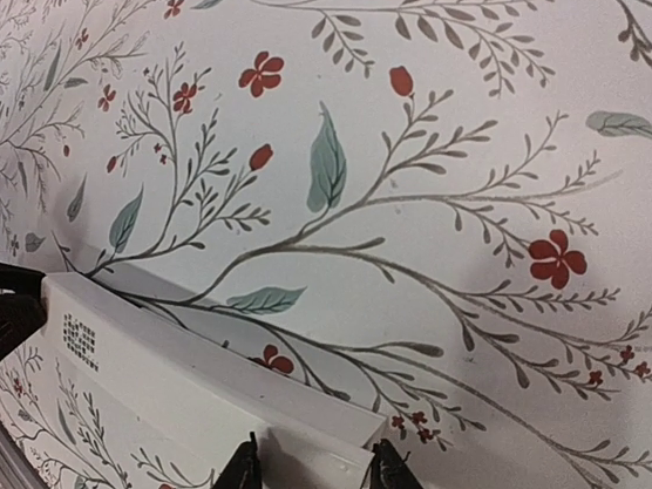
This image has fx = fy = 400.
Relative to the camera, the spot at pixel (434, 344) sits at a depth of 0.100 m.
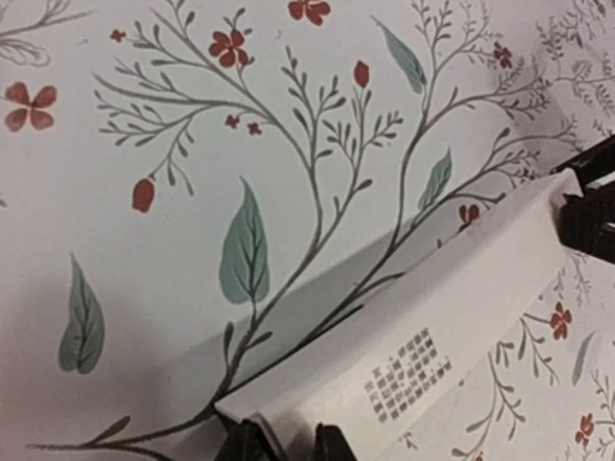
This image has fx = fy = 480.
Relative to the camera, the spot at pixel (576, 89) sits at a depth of 0.235 m.
